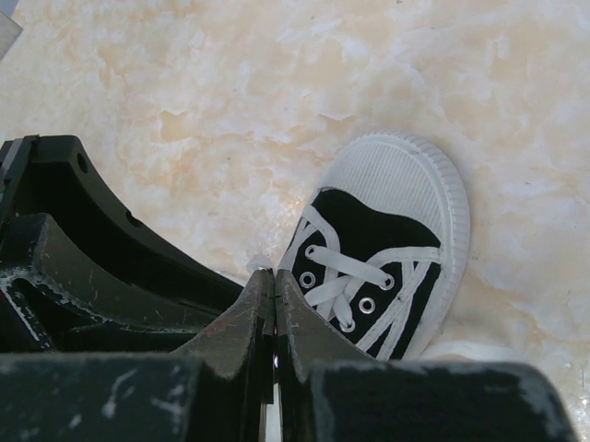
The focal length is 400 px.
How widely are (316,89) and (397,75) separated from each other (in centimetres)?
5.8

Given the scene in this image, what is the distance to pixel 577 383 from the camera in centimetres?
20.6

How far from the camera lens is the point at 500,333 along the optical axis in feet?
0.73

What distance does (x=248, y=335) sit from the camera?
0.09 meters

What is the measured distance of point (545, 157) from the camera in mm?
226

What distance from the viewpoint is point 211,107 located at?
1.081ft

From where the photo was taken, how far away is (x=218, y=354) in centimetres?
7.4

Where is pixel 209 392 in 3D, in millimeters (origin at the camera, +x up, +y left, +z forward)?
(-17, 9, 40)

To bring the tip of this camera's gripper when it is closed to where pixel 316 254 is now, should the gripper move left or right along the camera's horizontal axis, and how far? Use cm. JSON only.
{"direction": "right", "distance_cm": 1.9}

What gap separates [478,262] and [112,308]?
196 mm

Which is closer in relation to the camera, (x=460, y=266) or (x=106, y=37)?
(x=460, y=266)

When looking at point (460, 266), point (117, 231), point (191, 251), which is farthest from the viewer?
point (191, 251)

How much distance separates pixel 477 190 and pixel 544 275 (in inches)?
2.33

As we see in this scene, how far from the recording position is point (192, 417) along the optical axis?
35 mm

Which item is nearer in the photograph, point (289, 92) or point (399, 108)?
point (399, 108)

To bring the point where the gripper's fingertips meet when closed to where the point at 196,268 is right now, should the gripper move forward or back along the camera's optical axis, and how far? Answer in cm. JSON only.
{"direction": "forward", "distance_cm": 3.0}

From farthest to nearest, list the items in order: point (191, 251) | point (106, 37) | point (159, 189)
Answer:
point (106, 37) > point (159, 189) > point (191, 251)

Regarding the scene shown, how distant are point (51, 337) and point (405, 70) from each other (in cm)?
24.9

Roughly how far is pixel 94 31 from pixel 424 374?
48.3 cm

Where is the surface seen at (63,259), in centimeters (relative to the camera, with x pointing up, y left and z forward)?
(-1.1, 6.7, 11.3)

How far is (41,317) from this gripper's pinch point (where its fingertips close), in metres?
0.07

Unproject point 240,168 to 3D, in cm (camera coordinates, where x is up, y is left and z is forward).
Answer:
(4.1, 4.3, 30.9)

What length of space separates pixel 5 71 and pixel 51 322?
49.5 centimetres

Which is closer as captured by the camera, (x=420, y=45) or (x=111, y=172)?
(x=420, y=45)

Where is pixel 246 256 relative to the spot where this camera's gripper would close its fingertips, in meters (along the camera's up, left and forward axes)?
(-0.005, 0.028, 0.147)

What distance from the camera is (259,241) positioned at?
0.29 meters

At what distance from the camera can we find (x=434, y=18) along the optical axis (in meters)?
0.26
